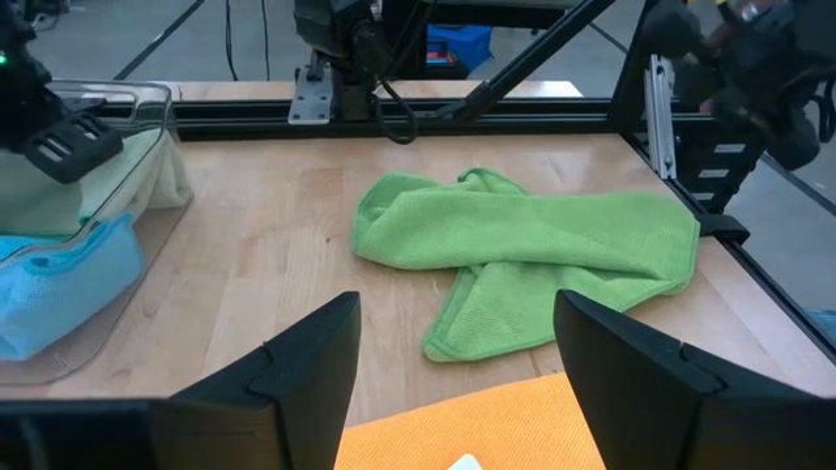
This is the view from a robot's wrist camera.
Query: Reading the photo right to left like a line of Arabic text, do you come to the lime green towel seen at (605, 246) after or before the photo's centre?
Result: Before.
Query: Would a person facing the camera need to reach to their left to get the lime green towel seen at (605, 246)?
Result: Yes.
